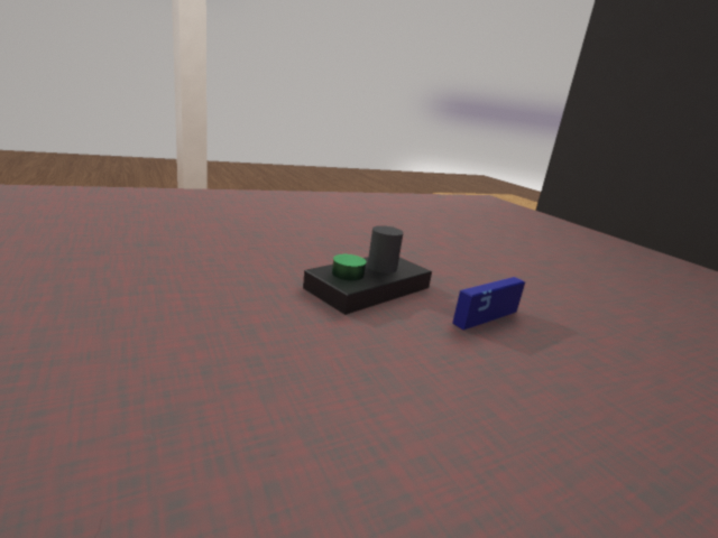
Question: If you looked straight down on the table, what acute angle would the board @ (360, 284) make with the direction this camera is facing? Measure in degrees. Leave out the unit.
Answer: 44

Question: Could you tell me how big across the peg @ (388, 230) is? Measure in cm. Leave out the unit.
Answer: 2.0

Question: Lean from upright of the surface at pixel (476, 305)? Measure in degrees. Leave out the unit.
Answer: 1

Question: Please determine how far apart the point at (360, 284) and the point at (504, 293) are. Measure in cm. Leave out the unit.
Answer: 8.5

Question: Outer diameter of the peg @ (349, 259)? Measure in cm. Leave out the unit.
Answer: 2.0

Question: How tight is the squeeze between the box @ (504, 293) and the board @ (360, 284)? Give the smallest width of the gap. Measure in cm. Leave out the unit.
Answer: 4.0

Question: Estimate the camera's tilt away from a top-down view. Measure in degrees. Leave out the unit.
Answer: 69

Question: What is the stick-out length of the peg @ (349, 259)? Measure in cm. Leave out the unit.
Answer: 0.9

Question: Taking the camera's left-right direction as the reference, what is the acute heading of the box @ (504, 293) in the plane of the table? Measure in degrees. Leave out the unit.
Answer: 37

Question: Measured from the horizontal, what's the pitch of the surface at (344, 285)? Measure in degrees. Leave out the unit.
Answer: 3

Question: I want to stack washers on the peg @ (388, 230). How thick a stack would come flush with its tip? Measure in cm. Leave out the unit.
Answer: 2.6

